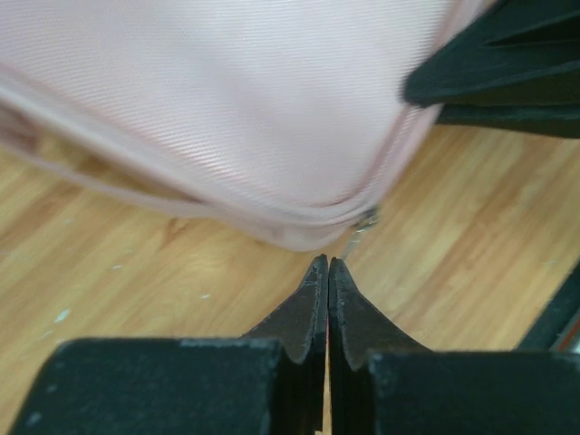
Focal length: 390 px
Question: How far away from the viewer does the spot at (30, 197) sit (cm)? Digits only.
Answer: 24.7

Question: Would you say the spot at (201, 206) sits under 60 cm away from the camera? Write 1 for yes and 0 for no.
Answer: 1

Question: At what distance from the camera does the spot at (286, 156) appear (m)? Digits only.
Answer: 0.170

